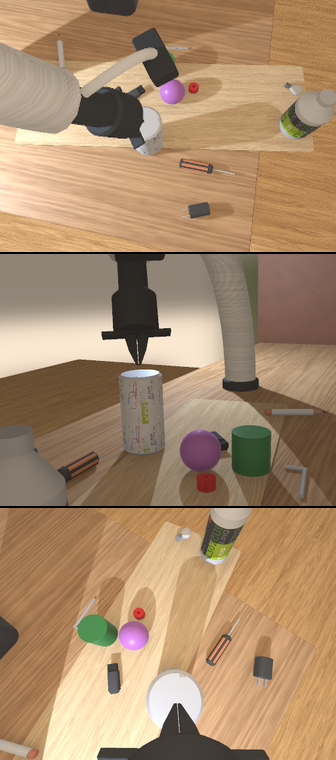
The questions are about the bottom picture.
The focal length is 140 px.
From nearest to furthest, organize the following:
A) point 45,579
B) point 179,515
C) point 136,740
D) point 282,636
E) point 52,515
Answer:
point 136,740 → point 282,636 → point 45,579 → point 52,515 → point 179,515

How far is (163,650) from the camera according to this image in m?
0.284

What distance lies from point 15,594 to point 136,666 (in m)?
0.335

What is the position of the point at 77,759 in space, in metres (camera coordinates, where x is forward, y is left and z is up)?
(0.242, 0.161, -0.224)

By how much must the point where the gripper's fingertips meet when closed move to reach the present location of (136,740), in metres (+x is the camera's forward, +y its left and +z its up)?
(0.111, 0.068, -0.123)

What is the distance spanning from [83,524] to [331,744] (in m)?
1.892

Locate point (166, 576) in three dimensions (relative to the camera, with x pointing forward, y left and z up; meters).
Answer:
(0.323, 0.004, 0.136)

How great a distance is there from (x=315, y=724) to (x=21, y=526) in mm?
1891

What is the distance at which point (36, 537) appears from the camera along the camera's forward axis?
35.2 centimetres

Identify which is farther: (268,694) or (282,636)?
(282,636)

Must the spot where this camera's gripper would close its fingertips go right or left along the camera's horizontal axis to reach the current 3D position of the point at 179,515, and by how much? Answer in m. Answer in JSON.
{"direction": "right", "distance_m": 0.112}

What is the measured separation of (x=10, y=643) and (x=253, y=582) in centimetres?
159.0

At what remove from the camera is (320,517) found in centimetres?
144.4

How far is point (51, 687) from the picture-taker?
0.890ft

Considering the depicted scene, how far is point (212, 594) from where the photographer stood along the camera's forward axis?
312mm

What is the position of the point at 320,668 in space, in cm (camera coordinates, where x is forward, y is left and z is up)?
(109.9, -124.2, -28.3)

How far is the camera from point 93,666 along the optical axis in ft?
0.909

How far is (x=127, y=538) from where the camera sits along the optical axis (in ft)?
1.151

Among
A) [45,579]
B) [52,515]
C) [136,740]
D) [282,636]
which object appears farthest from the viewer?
[52,515]

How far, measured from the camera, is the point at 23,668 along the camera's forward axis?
0.279m

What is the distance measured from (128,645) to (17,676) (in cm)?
24.8

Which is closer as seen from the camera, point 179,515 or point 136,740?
point 136,740

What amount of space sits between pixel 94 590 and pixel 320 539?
2.199m

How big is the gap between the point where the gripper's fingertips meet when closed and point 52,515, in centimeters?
55.9

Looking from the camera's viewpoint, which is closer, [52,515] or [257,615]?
[257,615]

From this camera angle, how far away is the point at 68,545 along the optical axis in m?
0.346

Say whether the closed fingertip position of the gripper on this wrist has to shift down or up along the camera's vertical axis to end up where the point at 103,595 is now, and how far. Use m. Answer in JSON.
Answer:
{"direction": "up", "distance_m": 0.161}
